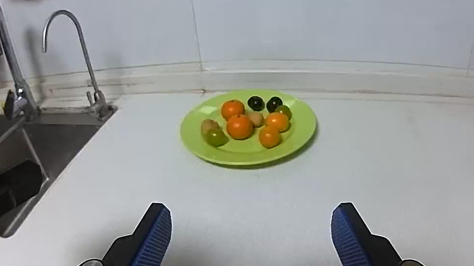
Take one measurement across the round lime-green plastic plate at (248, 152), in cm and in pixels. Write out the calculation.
Actual span ≈ 22.0 cm
Edges: (180, 128), (315, 128)
Span in pixels = 315 - 180 = 135 px
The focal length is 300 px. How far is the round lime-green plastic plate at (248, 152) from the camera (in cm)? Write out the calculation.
Depth = focal length · actual span / span in pixels = 300 · 22.0 / 135 = 48.9 cm
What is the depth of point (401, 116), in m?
0.508
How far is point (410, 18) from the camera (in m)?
0.504
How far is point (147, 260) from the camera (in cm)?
8.5
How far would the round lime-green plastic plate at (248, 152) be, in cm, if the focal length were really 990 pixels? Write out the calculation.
Depth = focal length · actual span / span in pixels = 990 · 22.0 / 135 = 161.3 cm
